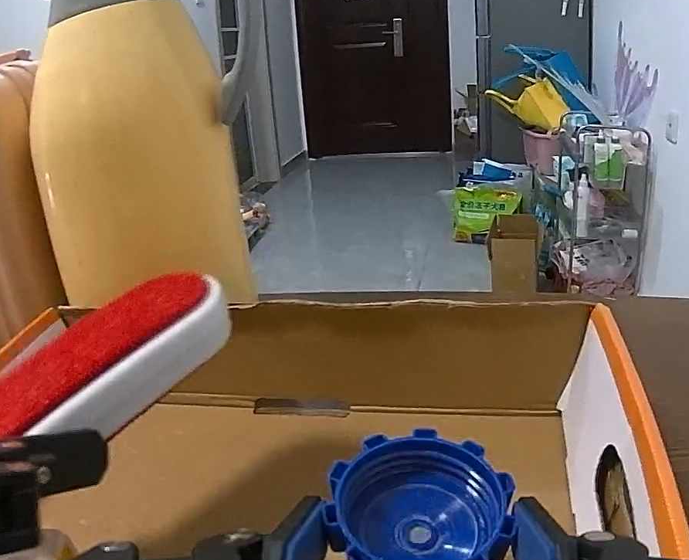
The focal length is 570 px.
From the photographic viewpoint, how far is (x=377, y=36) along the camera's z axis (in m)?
4.14

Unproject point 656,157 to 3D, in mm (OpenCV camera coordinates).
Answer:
(959, -423, 1597)

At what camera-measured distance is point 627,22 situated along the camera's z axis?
1.82m

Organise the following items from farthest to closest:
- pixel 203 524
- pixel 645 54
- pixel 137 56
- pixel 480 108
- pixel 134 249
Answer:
pixel 480 108 > pixel 645 54 > pixel 134 249 > pixel 137 56 > pixel 203 524

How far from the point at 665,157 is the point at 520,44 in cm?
127.4

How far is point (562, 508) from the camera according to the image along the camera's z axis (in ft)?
0.76

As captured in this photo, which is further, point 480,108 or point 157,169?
point 480,108

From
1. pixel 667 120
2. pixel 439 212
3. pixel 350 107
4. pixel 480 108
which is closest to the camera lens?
pixel 667 120

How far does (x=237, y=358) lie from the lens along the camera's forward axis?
1.062 feet

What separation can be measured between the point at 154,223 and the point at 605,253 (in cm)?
178.8

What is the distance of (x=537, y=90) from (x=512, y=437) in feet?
7.65

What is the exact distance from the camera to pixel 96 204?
33.8cm

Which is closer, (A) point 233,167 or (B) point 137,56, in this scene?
(B) point 137,56

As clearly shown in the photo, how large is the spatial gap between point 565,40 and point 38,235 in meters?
2.70

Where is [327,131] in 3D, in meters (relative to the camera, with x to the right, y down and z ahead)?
(-0.158, -1.195, 4.534)

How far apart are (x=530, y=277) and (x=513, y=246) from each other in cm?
13.1

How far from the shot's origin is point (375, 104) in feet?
14.30

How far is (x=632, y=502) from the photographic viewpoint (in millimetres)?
169

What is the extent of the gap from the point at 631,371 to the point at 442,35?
4.29 m

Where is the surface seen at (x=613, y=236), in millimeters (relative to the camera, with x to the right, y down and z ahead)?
(900, -170, 1800)

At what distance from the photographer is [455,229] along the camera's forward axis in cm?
266.0

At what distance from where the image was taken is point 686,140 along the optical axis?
134.6 cm

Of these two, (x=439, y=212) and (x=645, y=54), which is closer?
(x=645, y=54)
